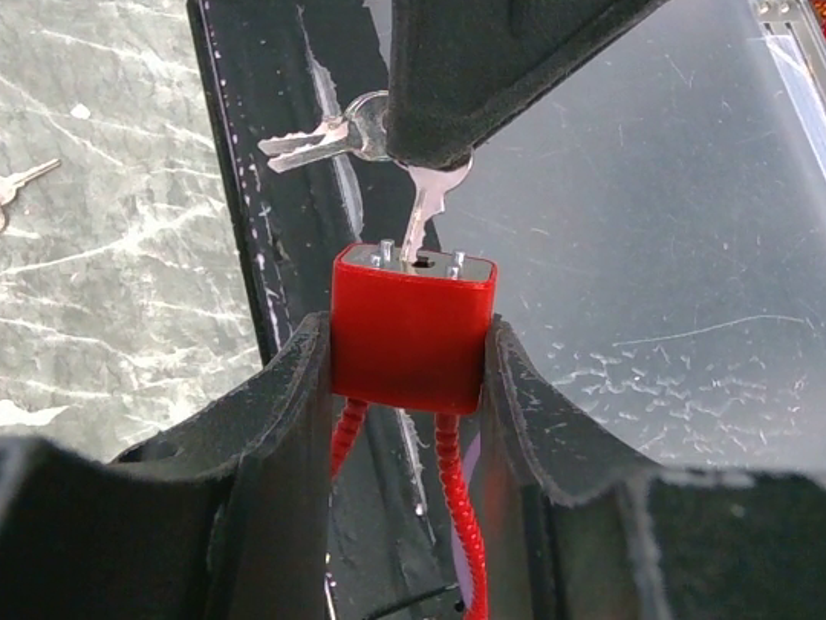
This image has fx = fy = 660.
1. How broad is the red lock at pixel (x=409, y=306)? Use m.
0.031 metres
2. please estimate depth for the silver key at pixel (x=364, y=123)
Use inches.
5.5 inches
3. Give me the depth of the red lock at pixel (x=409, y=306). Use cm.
13.1 centimetres
